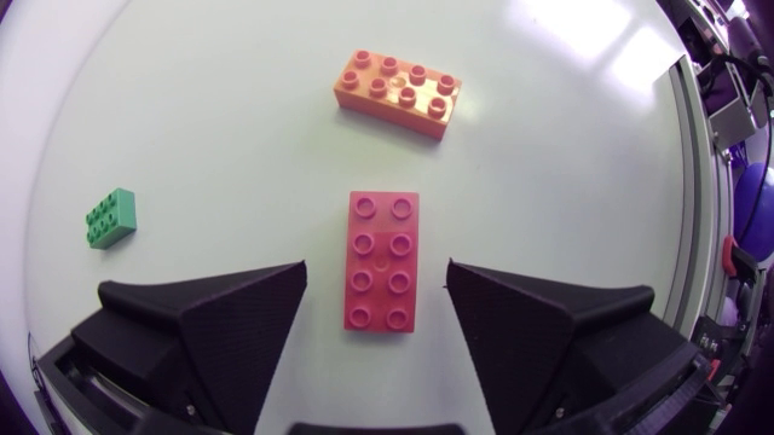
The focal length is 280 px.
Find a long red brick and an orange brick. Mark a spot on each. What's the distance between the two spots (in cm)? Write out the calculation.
Long red brick: at (383, 259), depth ≈ 11.5 cm
Orange brick: at (396, 94), depth ≈ 13.3 cm
Gap in the image plane ≈ 7.9 cm
Depth gap = 13.3 - 11.5 = 1.8 cm
Total distance = sqrt(gap in the image plane^2 + depth gap^2) = sqrt(7.9^2 + 1.8^2) = 8.1 cm
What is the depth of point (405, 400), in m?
0.118
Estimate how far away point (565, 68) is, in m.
0.152
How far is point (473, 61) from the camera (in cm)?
15.7
